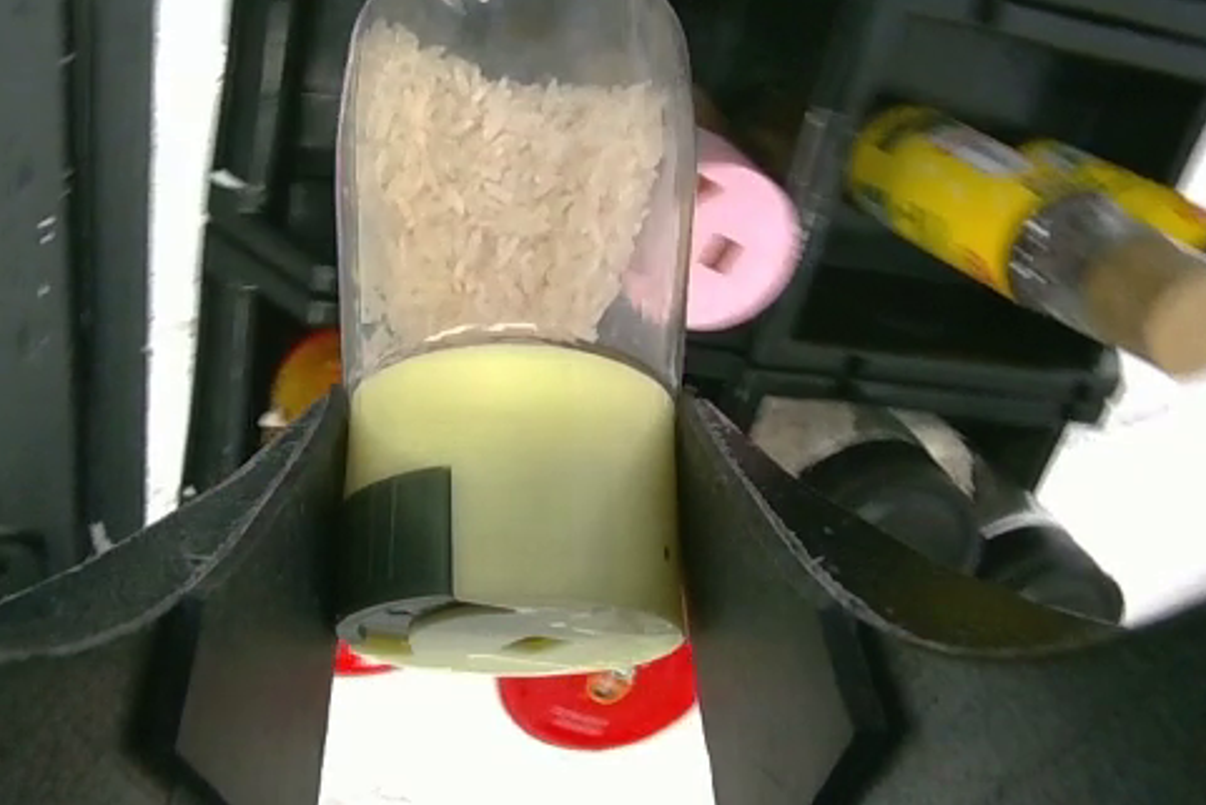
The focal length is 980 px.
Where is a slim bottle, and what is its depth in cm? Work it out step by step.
Pixel: (1036, 234)
Edges: (1020, 301), (1079, 184)
Apparent size = sqrt((1079 - 1020)**2 + (301 - 184)**2) = 131 px
Real size ~ 3.5 cm
Depth = focal length * real size / apparent size = 980 * 3.5 / 131 = 26.2 cm
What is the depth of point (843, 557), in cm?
8.6
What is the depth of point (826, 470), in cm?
30.6
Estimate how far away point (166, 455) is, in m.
0.39
